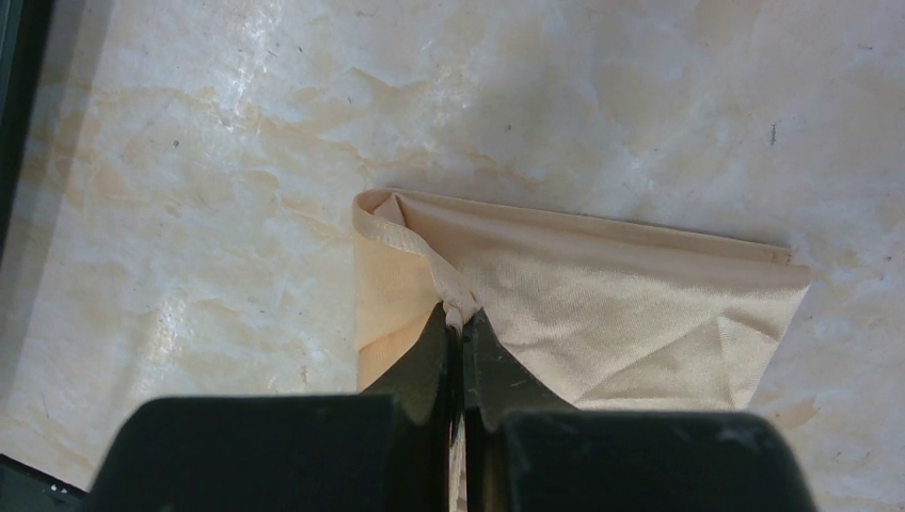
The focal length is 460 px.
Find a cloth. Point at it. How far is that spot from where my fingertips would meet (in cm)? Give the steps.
Where the fingertips would meet: at (460, 316), depth ≈ 14.9 cm
Cloth: at (639, 312), depth ≈ 17.9 cm
Forward = object depth - fingertip depth = 17.9 - 14.9 = 3.0 cm
Right of the fingertips ≈ 7.0 cm
Down from the fingertips ≈ 0.2 cm
Straight-line distance = √(forward² + right² + down²) = √(3.0² + 7.0² + 0.2²) = 7.6 cm
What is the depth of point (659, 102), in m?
0.154
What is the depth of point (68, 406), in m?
0.250
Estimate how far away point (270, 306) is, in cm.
20.7
